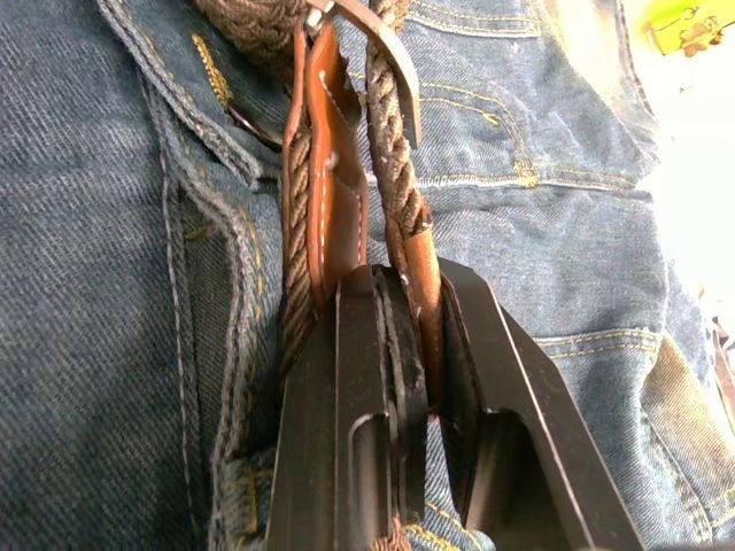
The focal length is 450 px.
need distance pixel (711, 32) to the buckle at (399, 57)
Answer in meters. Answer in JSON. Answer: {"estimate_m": 0.466}
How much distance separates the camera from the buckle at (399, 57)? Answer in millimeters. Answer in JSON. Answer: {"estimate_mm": 80}
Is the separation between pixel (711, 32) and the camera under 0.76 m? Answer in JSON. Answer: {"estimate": true}
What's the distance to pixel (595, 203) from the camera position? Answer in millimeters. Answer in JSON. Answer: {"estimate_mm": 244}
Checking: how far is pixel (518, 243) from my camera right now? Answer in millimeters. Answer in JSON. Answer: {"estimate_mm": 205}
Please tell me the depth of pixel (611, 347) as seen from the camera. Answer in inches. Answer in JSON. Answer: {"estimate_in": 8.8}
